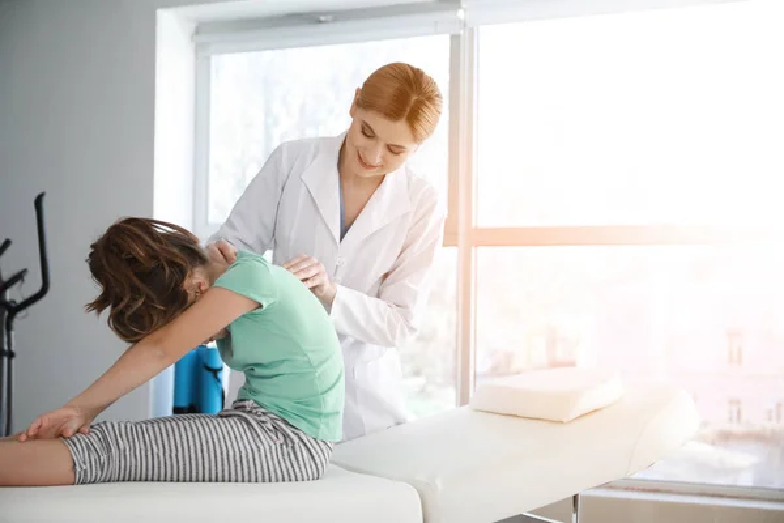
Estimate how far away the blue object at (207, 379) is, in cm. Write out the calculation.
Opposite edges: (209, 346), (209, 413)
Real size ≈ 25.7 cm
Apparent size = 413 - 346 = 67 px
Focal length ≈ 870 px
Distance = focal length × real size / apparent size = 870 × 25.7 / 67 = 333.7 cm
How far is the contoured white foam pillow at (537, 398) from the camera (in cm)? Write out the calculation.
Opposite edges: (473, 394), (622, 394)
Real size ≈ 33.2 cm
Apparent size = 622 - 473 = 149 px
Distance = focal length × real size / apparent size = 870 × 33.2 / 149 = 193.9 cm
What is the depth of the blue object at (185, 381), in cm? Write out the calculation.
Opposite edges: (190, 351), (185, 413)
Real size ≈ 23.4 cm
Apparent size = √((190 - 185)² + (413 - 351)²) = 62 px
Distance = focal length × real size / apparent size = 870 × 23.4 / 62 = 328.4 cm
